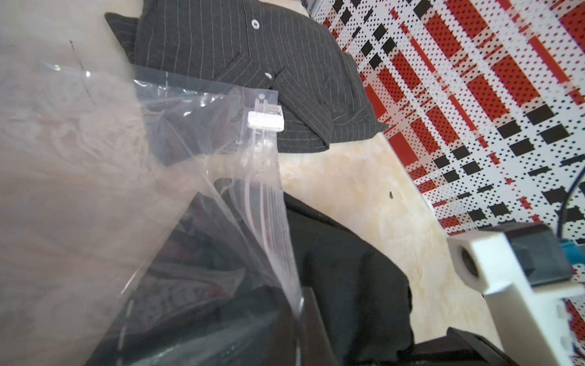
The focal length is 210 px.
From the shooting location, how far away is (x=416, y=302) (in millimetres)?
267

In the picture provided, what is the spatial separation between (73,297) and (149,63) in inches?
7.12

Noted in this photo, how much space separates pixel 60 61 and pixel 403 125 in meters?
0.48

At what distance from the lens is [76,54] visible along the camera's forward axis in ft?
0.61

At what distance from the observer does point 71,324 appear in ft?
0.43

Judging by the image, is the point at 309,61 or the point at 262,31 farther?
the point at 309,61

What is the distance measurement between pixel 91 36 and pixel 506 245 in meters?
0.35

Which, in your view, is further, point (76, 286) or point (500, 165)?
point (500, 165)

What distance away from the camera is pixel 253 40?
27.7 cm

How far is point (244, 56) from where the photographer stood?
25.3 centimetres

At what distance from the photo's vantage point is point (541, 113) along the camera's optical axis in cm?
28.0

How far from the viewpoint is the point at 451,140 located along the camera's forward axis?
366 millimetres

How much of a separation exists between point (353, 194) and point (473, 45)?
0.28m

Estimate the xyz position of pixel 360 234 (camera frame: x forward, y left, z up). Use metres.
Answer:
(0.265, -0.087, -0.061)

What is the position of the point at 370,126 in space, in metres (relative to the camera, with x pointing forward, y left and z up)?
(0.326, -0.123, 0.084)

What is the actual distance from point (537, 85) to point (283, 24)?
36.0 centimetres

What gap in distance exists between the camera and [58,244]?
0.14 m

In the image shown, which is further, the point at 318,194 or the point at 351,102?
the point at 351,102

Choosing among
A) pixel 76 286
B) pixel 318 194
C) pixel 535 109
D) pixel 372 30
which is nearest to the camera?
pixel 76 286

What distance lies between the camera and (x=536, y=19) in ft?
0.84

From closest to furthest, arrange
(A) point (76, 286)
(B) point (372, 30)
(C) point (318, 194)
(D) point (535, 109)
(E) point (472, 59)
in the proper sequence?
(A) point (76, 286), (C) point (318, 194), (D) point (535, 109), (E) point (472, 59), (B) point (372, 30)

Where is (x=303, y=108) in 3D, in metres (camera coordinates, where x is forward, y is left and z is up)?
(0.274, -0.015, 0.092)

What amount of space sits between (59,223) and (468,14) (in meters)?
0.51
